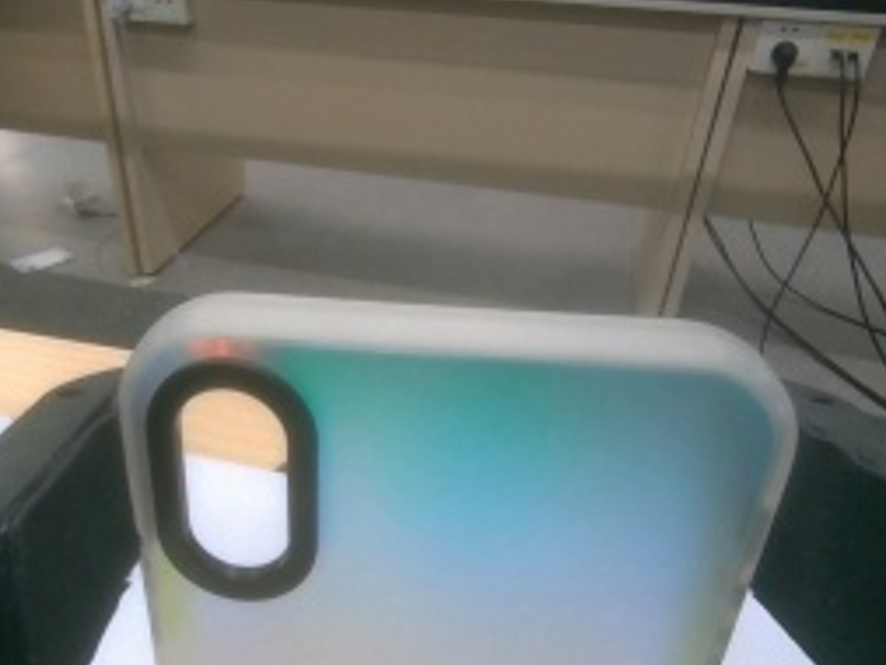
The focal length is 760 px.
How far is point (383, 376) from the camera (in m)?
0.068
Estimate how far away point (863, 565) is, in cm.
7.3
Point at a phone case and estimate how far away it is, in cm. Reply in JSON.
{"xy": [478, 631], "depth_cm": 8.1}
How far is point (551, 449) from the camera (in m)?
0.070
